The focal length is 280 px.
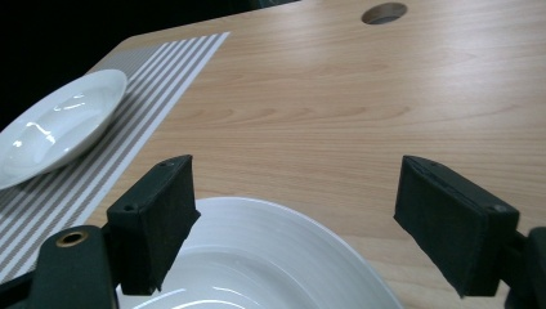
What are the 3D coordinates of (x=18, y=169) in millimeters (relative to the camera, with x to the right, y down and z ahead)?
(-313, 19, 342)

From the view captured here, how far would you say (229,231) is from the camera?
5.47 inches

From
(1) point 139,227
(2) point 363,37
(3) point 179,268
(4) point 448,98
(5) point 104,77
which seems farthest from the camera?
(5) point 104,77

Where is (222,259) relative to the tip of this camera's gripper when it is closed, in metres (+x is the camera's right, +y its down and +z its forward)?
(-0.034, 0.046, 0.027)

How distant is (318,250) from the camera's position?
11.4 centimetres

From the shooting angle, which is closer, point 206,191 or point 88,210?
point 206,191

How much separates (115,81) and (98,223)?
0.699ft

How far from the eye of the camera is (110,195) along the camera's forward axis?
0.898ft

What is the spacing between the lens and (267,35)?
0.388m

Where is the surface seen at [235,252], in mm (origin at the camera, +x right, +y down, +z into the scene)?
(-18, 48, 135)

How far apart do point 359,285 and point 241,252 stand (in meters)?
0.056

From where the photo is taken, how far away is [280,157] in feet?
0.756

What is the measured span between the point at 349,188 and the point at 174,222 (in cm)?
13.7

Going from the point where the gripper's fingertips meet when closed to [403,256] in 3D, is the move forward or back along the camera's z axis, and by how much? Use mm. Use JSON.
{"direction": "forward", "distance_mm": 41}

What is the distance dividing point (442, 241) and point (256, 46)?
350 mm

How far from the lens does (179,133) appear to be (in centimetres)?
30.3

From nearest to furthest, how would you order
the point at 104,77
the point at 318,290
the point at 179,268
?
1. the point at 318,290
2. the point at 179,268
3. the point at 104,77

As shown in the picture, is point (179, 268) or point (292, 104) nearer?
point (179, 268)

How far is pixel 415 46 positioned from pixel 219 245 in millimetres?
252

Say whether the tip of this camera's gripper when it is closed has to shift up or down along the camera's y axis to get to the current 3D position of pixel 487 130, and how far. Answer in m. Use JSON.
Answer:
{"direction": "up", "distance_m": 0.022}

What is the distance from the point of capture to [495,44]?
23.2 centimetres

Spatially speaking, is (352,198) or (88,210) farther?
(88,210)

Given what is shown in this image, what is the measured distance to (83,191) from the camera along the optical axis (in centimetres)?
29.3

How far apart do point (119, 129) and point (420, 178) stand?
36.5 cm

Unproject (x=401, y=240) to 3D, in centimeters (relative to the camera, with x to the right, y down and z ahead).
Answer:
(7.3, 4.9, 15.9)

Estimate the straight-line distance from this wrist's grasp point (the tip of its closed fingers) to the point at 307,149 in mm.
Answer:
116

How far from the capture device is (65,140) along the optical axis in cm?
38.3
